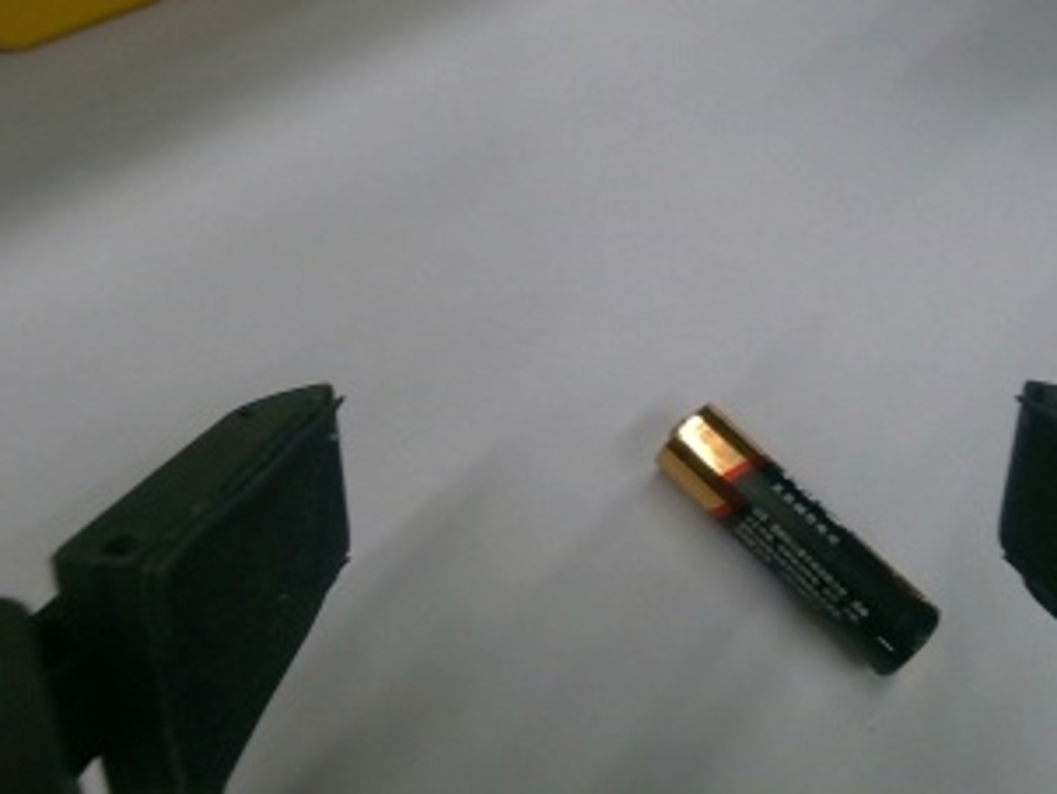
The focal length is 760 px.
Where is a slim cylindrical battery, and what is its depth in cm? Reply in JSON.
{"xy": [799, 540], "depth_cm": 12.1}
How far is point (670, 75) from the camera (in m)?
0.187
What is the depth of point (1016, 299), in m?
0.166
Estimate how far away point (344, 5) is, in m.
0.185
